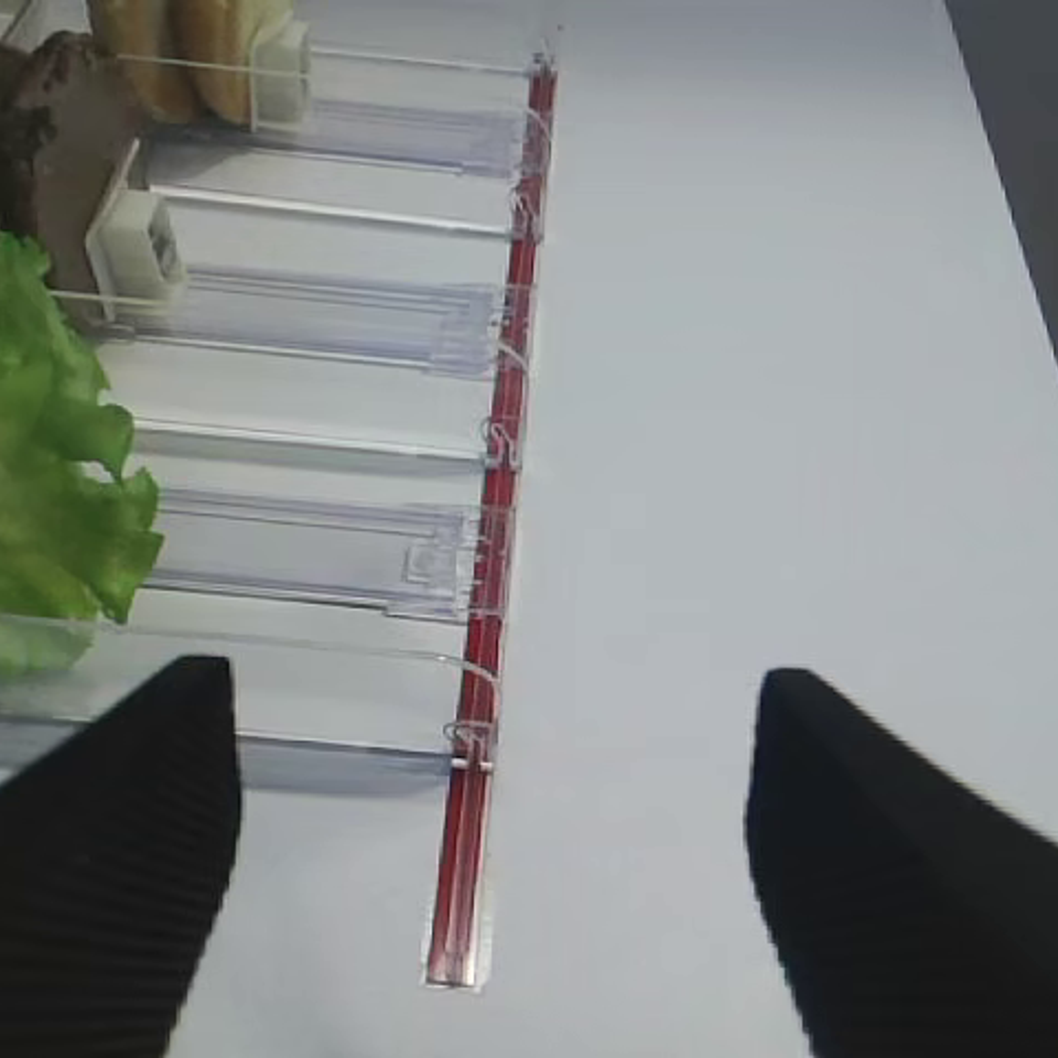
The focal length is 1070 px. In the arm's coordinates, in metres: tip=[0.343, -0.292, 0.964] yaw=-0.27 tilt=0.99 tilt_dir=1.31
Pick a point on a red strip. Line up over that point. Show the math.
Red strip: at (501, 441)
Going straight down, the gripper lands at: (508, 1001)
Gap right in the picture ≈ -0.004 m
Gap up in the picture ≈ 0.174 m
Picture right, in the arm's axes = (cos(yaw), sin(yaw)) = (cos(-0.27), sin(-0.27)) = (0.964, -0.267)
Picture up, in the arm's axes = (-sin(yaw), cos(yaw)) = (0.267, 0.964)
Move = gap right × picture right + gap up × picture up = -0.004 × (0.964, -0.267) + 0.174 × (0.267, 0.964) = (0.043, 0.169) m
New position = tip + move = (0.343, -0.292) + (0.043, 0.169) = (0.386, -0.123) m
Distance to move = √(0.043² + 0.169²) = 0.174 m
Already lined up (within 0.02 m)? 0.174 ≥ 0.02, so no
